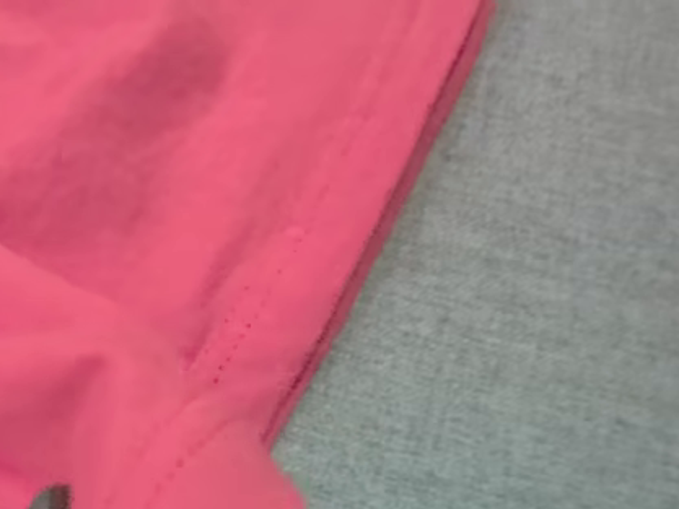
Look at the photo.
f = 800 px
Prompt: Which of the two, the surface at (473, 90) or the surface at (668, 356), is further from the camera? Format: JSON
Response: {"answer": "surface at (473, 90)"}

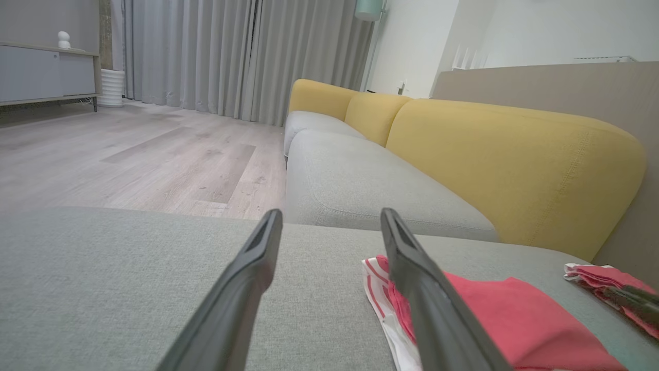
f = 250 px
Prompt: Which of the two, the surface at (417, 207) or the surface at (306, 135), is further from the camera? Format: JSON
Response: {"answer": "surface at (306, 135)"}

